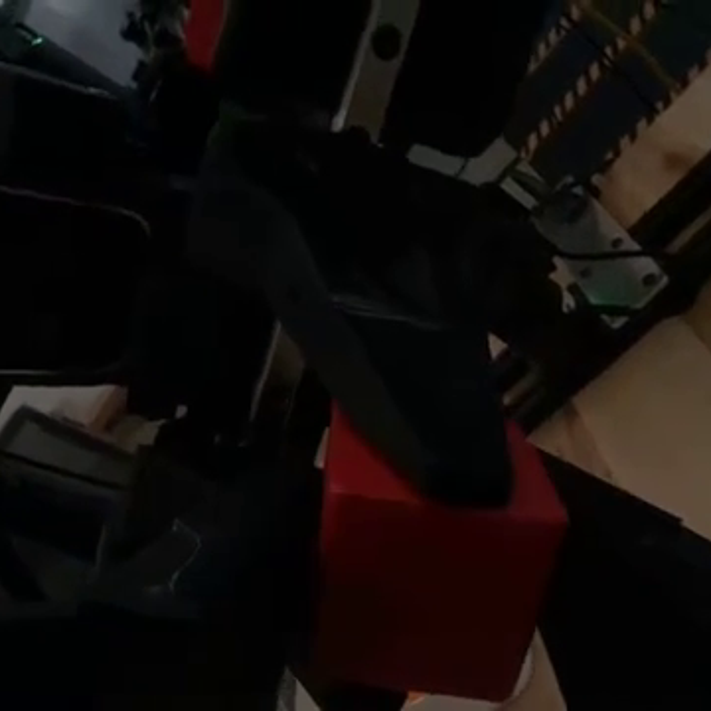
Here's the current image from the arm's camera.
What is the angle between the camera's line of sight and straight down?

66°

